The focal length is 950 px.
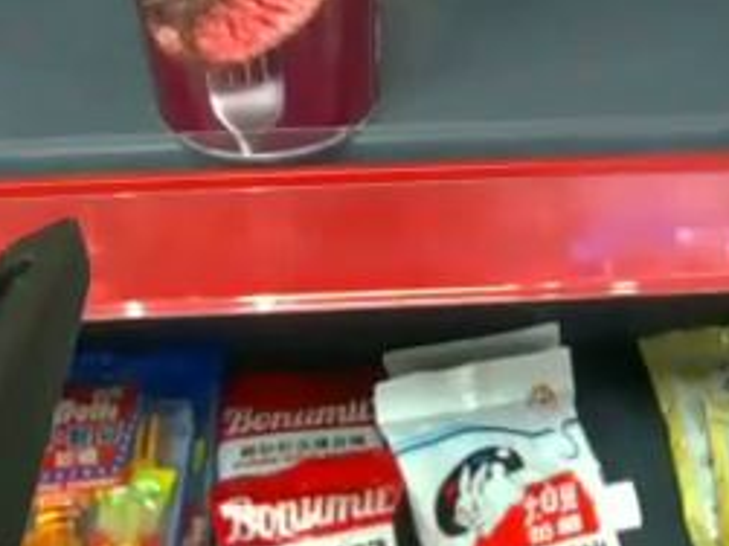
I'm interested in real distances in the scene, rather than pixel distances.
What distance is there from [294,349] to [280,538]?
0.594ft

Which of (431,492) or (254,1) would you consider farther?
(431,492)

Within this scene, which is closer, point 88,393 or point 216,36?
point 216,36

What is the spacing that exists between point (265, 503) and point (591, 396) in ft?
0.873

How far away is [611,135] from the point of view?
0.273 meters

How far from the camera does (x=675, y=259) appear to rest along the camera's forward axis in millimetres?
270

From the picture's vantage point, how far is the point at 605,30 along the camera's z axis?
31.8 centimetres

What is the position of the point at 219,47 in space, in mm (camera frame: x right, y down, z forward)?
(-37, -56, 242)

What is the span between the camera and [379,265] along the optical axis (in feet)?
0.881

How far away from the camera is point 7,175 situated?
0.888 feet

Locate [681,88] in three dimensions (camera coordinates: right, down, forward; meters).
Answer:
(0.095, -0.056, 0.290)

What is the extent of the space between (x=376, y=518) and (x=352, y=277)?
374mm

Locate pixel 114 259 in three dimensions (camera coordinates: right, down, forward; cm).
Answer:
(-7.0, -0.3, 26.8)

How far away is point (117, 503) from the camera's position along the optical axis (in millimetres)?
634

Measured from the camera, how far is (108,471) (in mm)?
650

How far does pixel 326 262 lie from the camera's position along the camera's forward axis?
26.8 cm

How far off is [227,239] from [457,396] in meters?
0.418

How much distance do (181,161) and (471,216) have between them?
82mm

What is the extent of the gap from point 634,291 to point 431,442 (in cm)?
38.4

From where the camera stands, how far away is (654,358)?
0.737 meters
